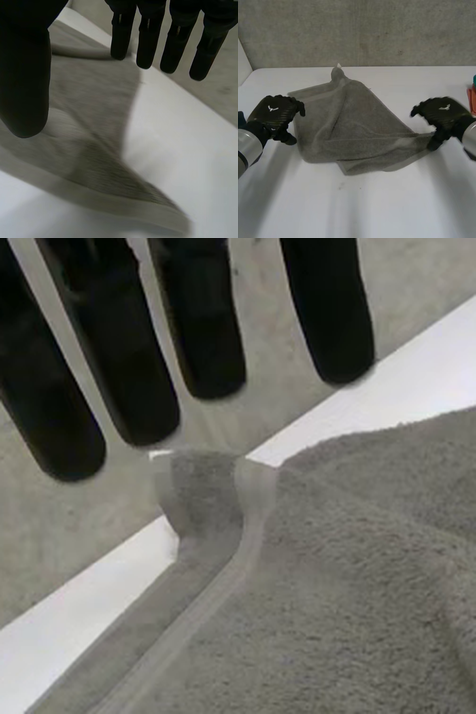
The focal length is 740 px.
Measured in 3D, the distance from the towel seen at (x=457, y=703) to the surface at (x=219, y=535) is 0.277 metres.
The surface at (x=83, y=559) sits 0.691 metres from the camera.
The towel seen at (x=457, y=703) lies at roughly 0.261 metres from the camera.
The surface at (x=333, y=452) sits 0.550 metres from the camera.
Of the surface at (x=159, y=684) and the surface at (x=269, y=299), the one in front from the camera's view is the surface at (x=159, y=684).
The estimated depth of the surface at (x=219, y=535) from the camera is 0.519 metres.
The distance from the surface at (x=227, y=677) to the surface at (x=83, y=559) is 0.351 metres.
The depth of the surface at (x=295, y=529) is 0.439 metres.
